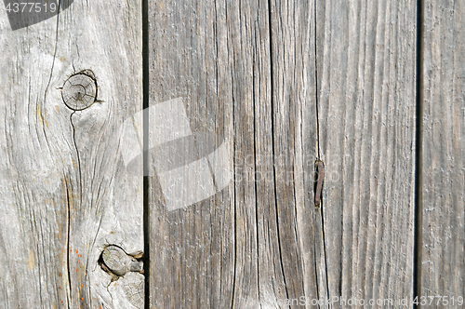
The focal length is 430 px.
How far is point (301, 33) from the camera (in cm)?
23.6
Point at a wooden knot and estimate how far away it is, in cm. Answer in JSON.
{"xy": [80, 90], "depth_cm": 24.3}
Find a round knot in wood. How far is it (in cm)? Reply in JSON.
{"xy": [120, 261], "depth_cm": 24.6}
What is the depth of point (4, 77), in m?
0.244
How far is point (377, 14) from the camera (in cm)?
23.4
